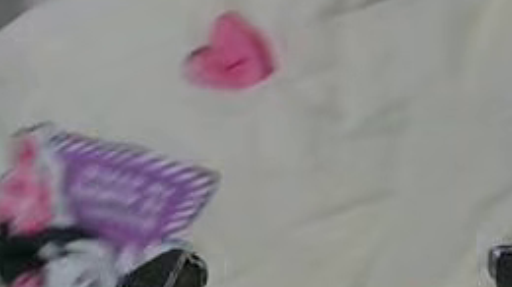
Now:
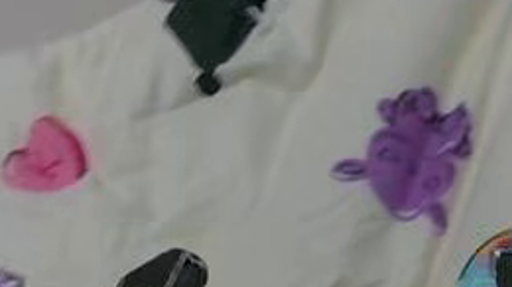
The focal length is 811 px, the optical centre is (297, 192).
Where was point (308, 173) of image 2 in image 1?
[511, 75]
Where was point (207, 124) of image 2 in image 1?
[399, 23]
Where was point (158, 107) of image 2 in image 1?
[348, 4]
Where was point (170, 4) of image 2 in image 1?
out of view
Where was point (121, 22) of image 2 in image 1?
out of view
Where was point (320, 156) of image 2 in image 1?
out of view
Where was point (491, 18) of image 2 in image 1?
out of view
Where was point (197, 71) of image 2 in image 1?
out of view
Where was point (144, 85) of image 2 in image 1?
out of view
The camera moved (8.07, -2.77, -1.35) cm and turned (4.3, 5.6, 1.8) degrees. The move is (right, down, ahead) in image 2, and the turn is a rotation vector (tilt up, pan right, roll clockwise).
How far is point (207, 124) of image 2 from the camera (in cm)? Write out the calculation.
Same point in image 1: (399, 23)
Lens distortion: small
Corrected for the turn = (399, 23) rotated by (-4.3, -5.6, -1.8) degrees = (314, 85)
Parallax in x = 314 − 207 = 107 px
Pixels from centre = 314 − 297 = 17 px
Depth = (focal length × move right − pixels from centre × move ahead) / parallax = (811 × 8.07 − 17 × (-1.35)) / 107 = (6544.77 − (-22.95)) / 107 = 6567.72 / 107 = 61.4 cm
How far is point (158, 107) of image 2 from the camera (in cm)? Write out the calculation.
Same point in image 1: (348, 4)
Lens distortion: small
Corrected for the turn = (348, 4) rotated by (-4.3, -5.6, -1.8) degrees = (264, 67)
Parallax in x = 264 − 158 = 106 px
Pixels from centre = 264 − 297 = -33 px
Depth = (focal length × move right − pixels from centre × move ahead) / parallax = (811 × 8.07 − (-33) × (-1.35)) / 106 = (6544.77 − 44.55) / 106 = 6500.22 / 106 = 61.3 cm
